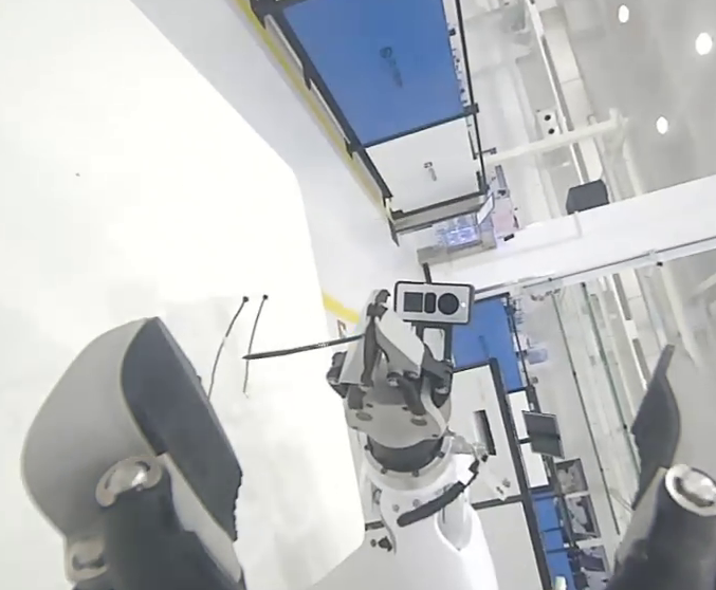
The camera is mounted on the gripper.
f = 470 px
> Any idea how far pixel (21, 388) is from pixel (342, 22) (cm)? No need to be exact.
215
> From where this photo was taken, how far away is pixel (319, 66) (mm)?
2294
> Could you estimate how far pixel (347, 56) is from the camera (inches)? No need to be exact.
87
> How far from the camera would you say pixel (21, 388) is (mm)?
289
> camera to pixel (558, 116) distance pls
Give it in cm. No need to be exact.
453
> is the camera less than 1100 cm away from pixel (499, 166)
Yep
